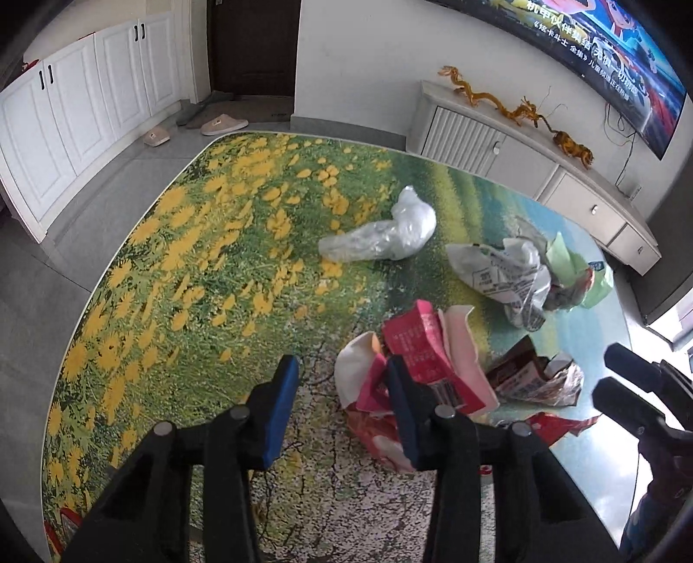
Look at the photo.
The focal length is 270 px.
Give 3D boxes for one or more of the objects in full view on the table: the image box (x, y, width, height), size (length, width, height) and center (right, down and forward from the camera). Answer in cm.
1. crumpled white plastic packaging: [318, 186, 119, 76], [9.1, 4.6, 3.3], [3.0, -3.2, 18.7] cm

